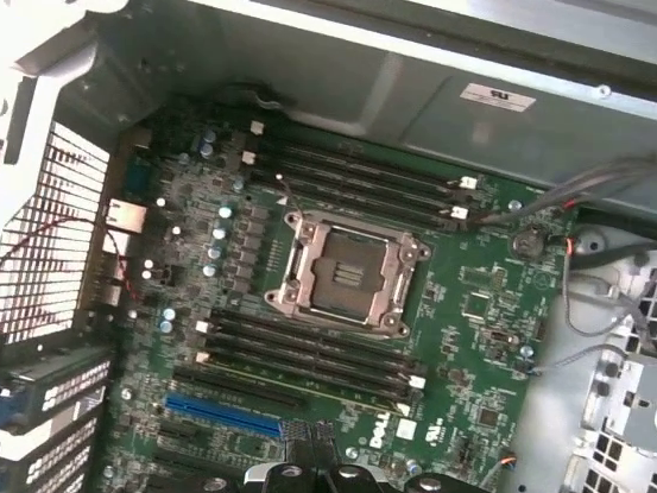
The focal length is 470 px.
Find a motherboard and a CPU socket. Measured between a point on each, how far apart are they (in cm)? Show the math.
Motherboard: pixel (310, 276), depth ≈ 32.2 cm
CPU socket: pixel (351, 267), depth ≈ 32.5 cm
Difference across the image ≈ 2.9 cm
Depth difference = 32.5 − 32.2 = 0.3 cm
Straight-line distance = √(difference across the image² + depth difference²) = √(2.9² + 0.3²) = 2.9 cm
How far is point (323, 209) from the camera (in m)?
0.33
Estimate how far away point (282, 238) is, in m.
0.33
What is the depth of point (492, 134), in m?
0.26
